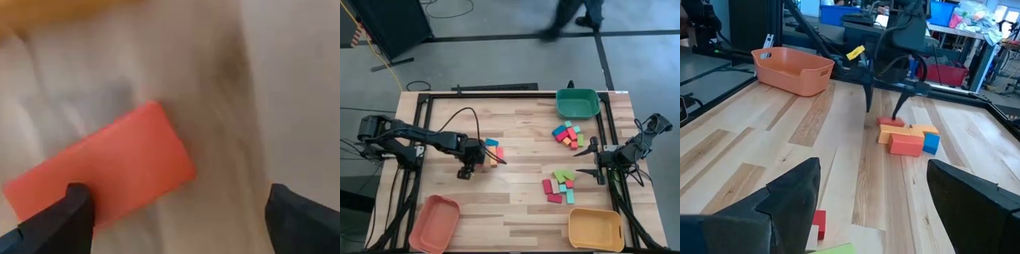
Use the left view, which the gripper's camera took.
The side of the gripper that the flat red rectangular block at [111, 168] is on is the left.
